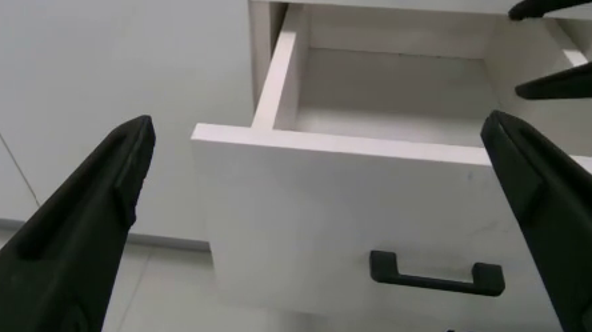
The point at x=432, y=3 lies at roughly 43.3 cm from the camera.
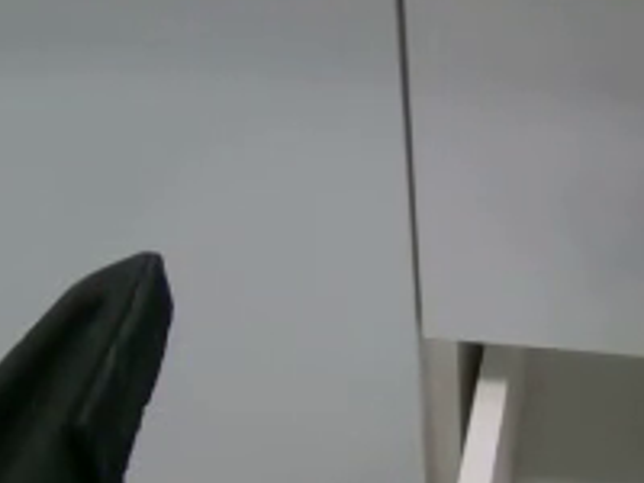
The point at x=323, y=381 lies at roughly 63.2 cm from the camera.
